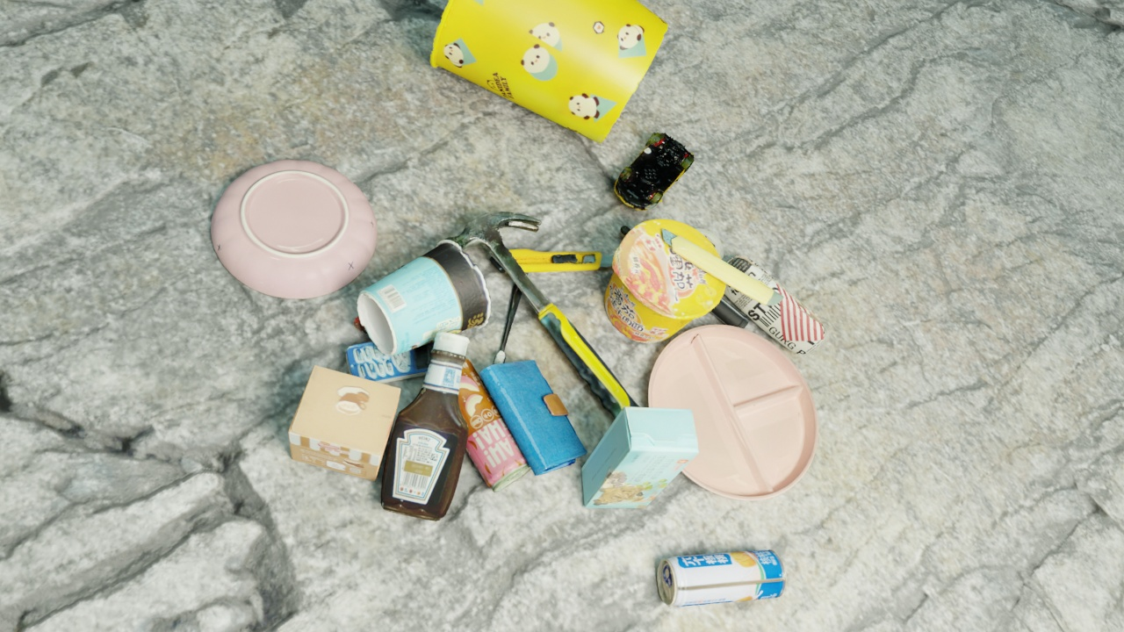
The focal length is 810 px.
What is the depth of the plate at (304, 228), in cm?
96.2
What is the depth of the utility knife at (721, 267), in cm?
97.0
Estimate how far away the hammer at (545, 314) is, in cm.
98.0
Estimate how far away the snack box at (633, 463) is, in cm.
86.7
